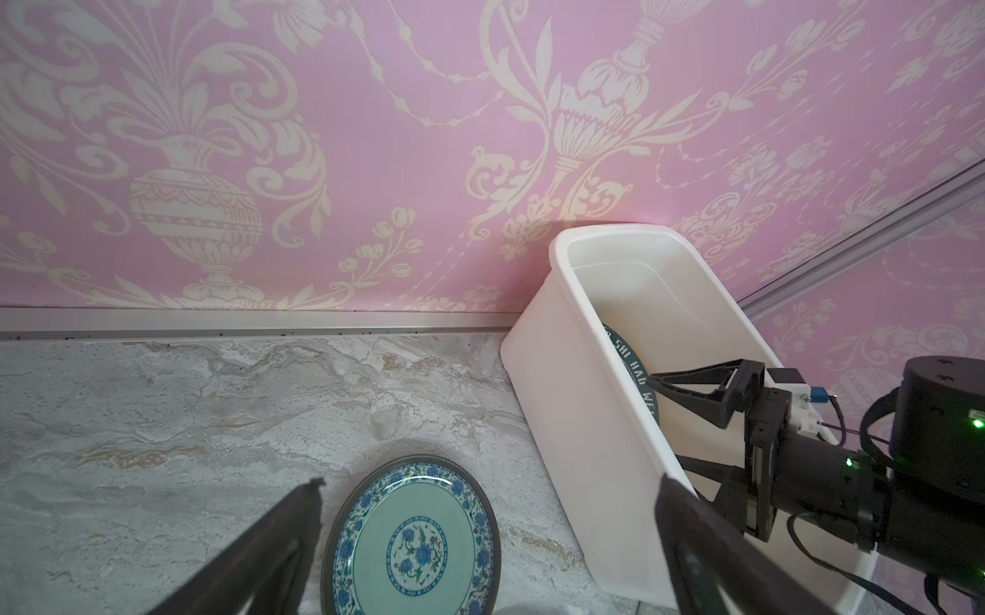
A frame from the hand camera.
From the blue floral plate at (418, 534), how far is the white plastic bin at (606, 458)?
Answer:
About 179mm.
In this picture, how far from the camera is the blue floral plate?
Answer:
About 311mm.
